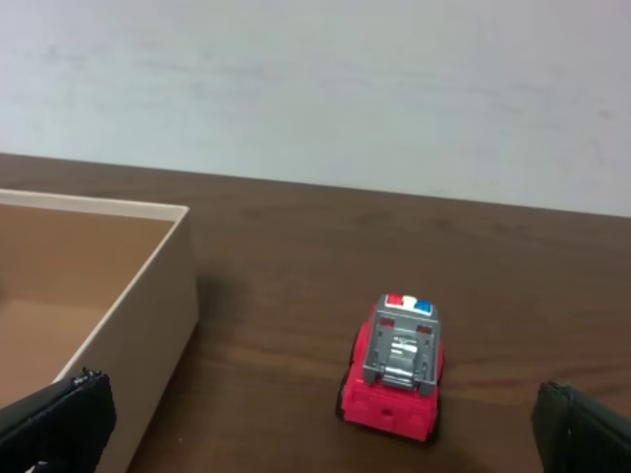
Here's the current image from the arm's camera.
Am I, at my fingertips, closer than 20cm to the red toy located at (x=389, y=397)? (Y/N)
Answer:
Y
